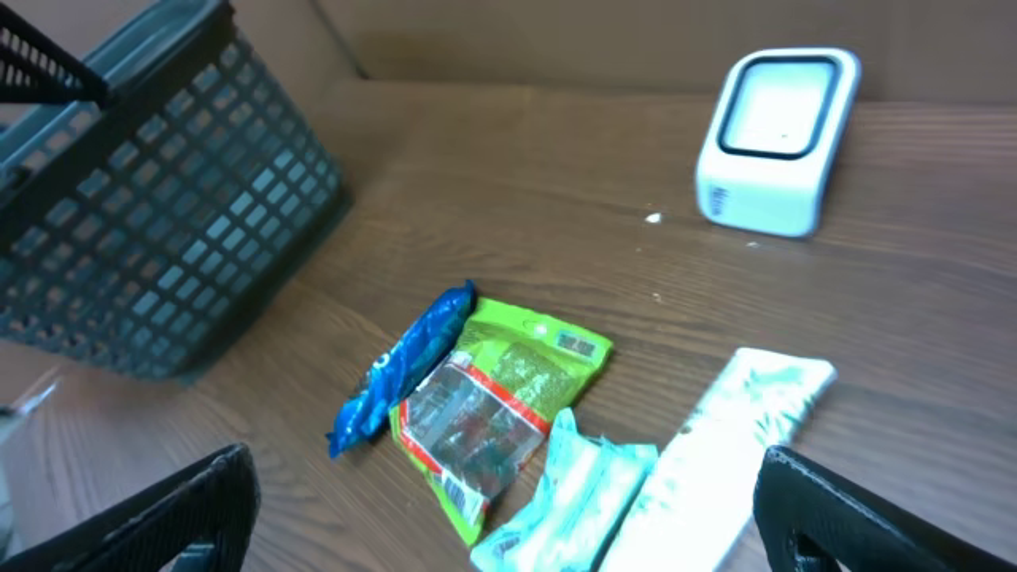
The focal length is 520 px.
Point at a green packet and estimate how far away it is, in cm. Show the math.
Pixel: (471, 423)
Edge pixels: (429, 481), (548, 316)
Size in the image = √((548 - 429)² + (481 - 316)²) = 203 px
Actual size ≈ 16.1 cm
Depth = focal length · actual size / size in the image = 520 · 16.1 / 203 = 41.2 cm
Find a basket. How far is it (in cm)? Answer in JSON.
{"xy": [170, 193], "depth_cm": 52.3}
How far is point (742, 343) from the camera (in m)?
0.377
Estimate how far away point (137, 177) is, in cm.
49.6
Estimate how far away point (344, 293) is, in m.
0.605
